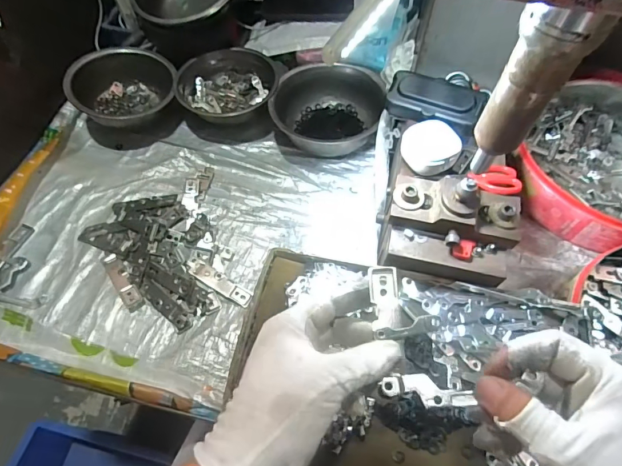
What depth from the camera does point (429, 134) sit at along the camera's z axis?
0.41m

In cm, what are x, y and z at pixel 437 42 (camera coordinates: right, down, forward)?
(14.4, -21.8, 45.2)

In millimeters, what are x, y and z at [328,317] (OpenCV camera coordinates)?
(12, 59, 276)

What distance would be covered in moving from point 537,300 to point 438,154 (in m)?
0.17

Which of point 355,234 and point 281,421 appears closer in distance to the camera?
point 281,421

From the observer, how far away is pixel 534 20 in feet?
0.70

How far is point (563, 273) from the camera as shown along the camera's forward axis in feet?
1.57

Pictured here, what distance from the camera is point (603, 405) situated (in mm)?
209

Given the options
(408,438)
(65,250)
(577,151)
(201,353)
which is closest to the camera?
(408,438)

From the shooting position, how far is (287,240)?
19.59 inches

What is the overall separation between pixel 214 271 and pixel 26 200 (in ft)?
0.90

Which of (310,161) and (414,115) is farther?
(310,161)

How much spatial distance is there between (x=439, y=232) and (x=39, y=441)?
3.164 feet

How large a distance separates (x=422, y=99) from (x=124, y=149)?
414 mm

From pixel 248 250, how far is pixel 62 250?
0.23 m

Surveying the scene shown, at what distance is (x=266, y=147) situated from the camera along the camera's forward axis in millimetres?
572

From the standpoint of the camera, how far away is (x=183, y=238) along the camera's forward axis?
0.48m

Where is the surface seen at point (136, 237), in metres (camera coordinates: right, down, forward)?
(-0.211, 0.005, 0.479)

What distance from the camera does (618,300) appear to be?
428 mm

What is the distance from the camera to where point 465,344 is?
355mm

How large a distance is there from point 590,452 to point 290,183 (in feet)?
1.37

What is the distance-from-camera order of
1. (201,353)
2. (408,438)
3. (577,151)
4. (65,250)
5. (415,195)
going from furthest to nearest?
(577,151)
(65,250)
(201,353)
(415,195)
(408,438)

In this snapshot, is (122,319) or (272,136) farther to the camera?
(272,136)
